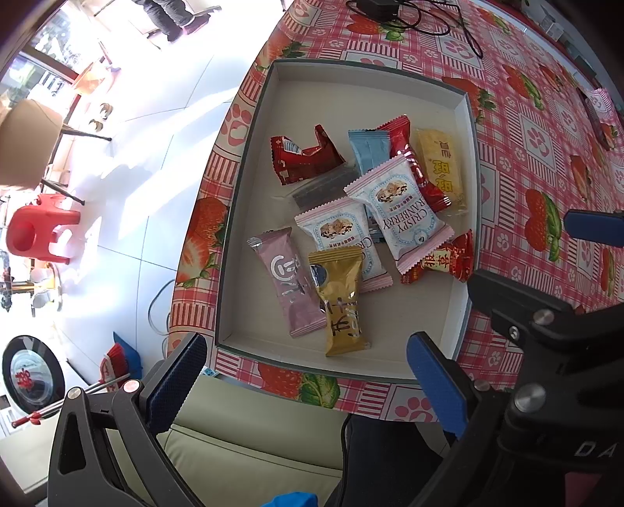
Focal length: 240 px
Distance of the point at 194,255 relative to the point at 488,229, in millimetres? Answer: 277 mm
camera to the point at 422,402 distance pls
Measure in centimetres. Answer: 18.8 cm
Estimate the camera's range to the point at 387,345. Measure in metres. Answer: 0.191 m
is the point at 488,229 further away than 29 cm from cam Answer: no
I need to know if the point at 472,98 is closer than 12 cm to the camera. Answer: no
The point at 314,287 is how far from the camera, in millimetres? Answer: 189 mm
